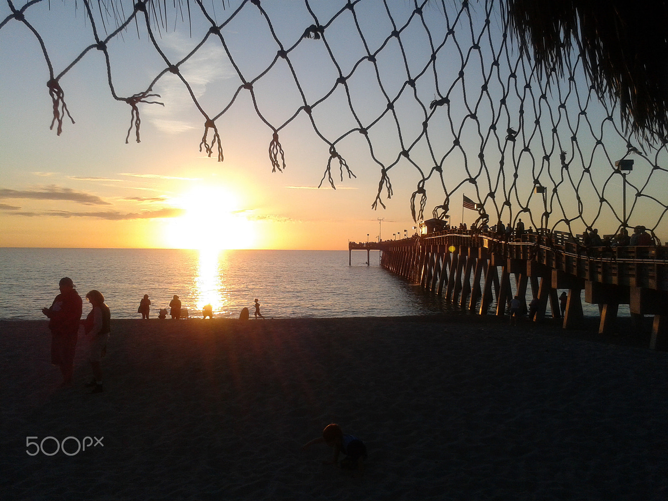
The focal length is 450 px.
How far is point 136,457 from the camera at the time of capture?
213 inches

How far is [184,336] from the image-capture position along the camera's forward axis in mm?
10820

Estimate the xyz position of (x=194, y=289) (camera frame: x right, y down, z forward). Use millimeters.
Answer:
(-19268, 5386, 62156)

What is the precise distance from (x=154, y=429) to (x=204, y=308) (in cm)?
1392

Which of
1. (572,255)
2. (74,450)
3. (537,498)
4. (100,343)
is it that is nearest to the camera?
(537,498)

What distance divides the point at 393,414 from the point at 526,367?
3078mm

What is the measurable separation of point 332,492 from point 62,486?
2801mm

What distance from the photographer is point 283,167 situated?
2.07m

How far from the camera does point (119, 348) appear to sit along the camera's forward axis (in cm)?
976

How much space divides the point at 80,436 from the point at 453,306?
27646 mm

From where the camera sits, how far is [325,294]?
49.6 meters

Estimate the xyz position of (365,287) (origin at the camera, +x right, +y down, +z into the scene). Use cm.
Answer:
(405, 463, 5716)

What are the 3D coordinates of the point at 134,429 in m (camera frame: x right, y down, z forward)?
(-2.70, 2.43, 6.11)

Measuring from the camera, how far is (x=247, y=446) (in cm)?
576

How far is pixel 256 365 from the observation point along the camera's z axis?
873 cm

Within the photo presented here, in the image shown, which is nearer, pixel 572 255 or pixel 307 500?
pixel 307 500

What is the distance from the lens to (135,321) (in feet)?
45.4

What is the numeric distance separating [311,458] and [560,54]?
16.3ft

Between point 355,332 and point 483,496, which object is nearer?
point 483,496

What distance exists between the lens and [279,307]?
3831 cm

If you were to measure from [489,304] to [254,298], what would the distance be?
26585 mm

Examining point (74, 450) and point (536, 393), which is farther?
point (536, 393)

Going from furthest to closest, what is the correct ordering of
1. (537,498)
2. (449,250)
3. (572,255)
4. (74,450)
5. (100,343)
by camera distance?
(449,250), (572,255), (100,343), (74,450), (537,498)
